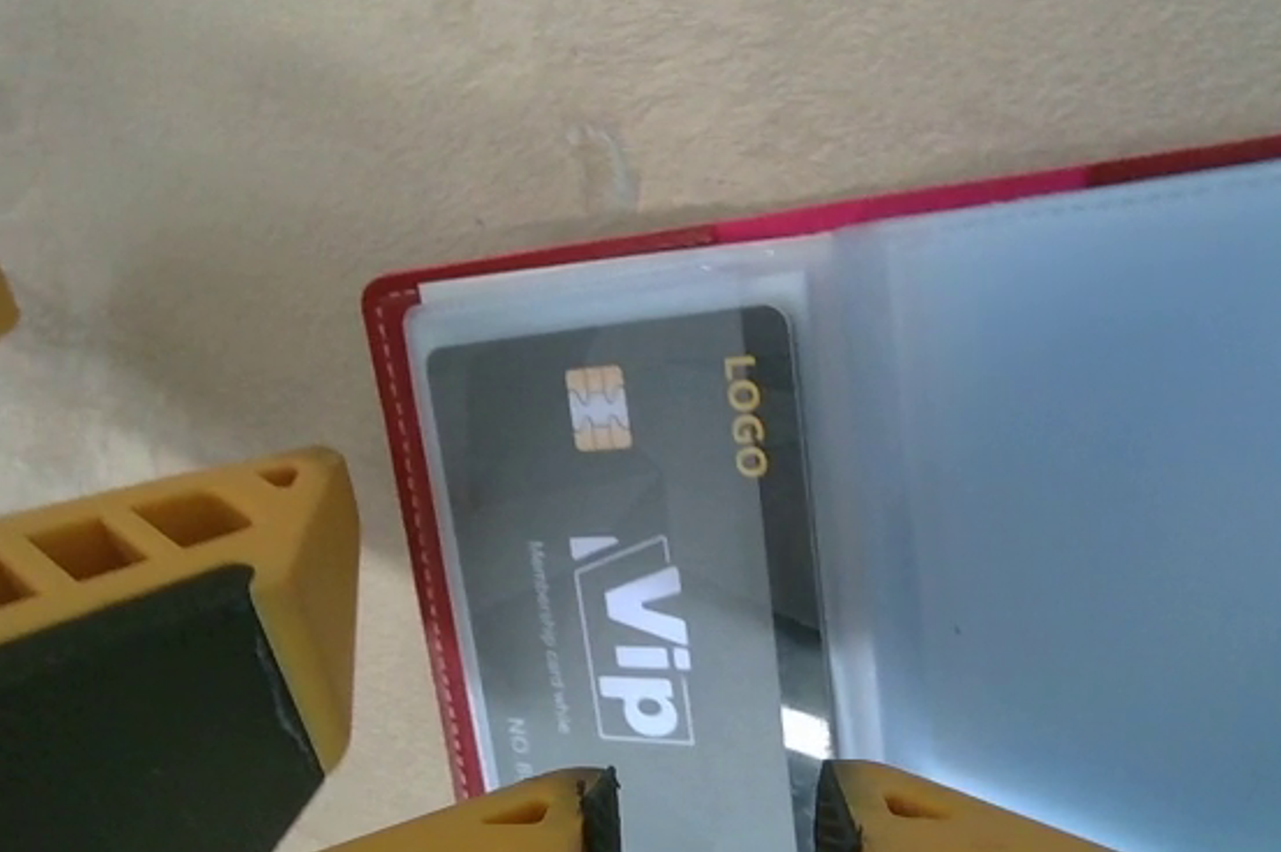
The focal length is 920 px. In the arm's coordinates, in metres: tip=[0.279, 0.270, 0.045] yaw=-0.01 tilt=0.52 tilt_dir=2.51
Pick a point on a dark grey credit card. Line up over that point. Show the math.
Dark grey credit card: pixel (621, 459)
Going straight down, the gripper lands at: (808, 705)
Gap right in the picture ≈ -0.025 m
Gap up in the picture ≈ 0.031 m
Picture right, in the arm's axes = (cos(yaw), sin(yaw)) = (cos(-0.01), sin(-0.01)) = (1.000, -0.010)
Picture up, in the arm's axes = (-sin(yaw), cos(yaw)) = (0.010, 1.000)
Move = gap right × picture right + gap up × picture up = -0.025 × (1.000, -0.010) + 0.031 × (0.010, 1.000) = (-0.025, 0.031) m
Target = tip + move = (0.279, 0.270) + (-0.025, 0.031) = (0.254, 0.301) m
Length of the move = √((-0.025)² + 0.031²) = 0.040 m
Lined up to begin with (within 0.02 m)? 0.040 ≥ 0.02, so no
